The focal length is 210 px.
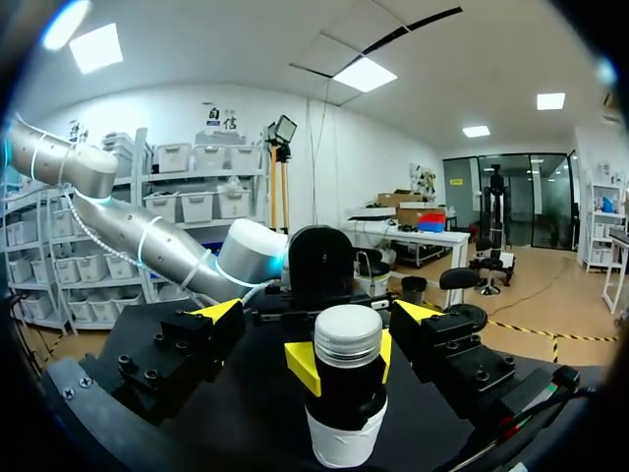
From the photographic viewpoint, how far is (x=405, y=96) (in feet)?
6.517

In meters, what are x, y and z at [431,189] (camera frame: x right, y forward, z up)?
(2.224, 3.630, 0.942)

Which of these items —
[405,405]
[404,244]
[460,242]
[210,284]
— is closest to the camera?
[405,405]

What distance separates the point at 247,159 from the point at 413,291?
1835 millimetres

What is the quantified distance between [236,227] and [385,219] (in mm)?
1943

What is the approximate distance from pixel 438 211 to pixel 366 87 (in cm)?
186.6

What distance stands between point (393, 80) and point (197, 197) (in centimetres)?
225.0

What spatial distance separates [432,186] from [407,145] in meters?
1.061

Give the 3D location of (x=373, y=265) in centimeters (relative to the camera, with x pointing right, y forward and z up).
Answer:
(45.4, 170.8, -24.2)

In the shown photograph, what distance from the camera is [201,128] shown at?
1610 millimetres

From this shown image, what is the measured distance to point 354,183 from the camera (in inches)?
103.91

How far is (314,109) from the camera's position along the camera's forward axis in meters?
2.207

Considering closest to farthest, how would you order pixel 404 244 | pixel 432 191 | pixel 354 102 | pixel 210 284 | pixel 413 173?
pixel 210 284
pixel 354 102
pixel 404 244
pixel 413 173
pixel 432 191

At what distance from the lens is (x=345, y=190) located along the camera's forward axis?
257.7 cm

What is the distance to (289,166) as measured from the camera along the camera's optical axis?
7.074ft

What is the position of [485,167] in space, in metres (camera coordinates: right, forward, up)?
(3.391, 3.086, 1.418)

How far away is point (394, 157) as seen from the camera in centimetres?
300.2

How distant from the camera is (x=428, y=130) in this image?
9.460ft

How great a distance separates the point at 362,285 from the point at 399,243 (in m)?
1.180

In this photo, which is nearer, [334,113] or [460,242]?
[460,242]

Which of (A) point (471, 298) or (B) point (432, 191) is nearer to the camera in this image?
(A) point (471, 298)

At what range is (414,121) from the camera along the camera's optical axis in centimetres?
264.1

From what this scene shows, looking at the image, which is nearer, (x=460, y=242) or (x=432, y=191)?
(x=460, y=242)
